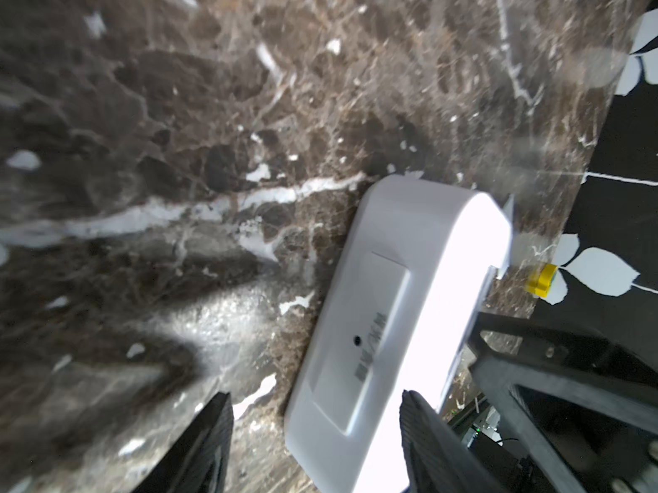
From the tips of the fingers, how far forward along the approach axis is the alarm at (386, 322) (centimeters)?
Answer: 2.0
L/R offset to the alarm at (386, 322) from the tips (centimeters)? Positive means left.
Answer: -2.8
